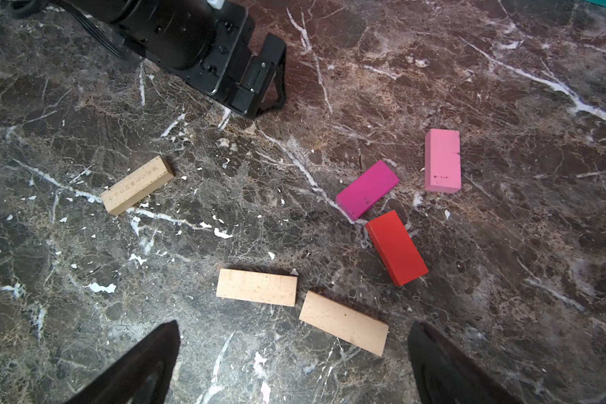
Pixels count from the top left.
what's the real distance the red block seen at (396, 247) to the pink block seen at (442, 160)
I need it in centimetres. Round it. Just the number. Answer: 10
Check the length of the pink block seen at (442, 160). I need it in centimetres. Round it. Just the number. Answer: 6
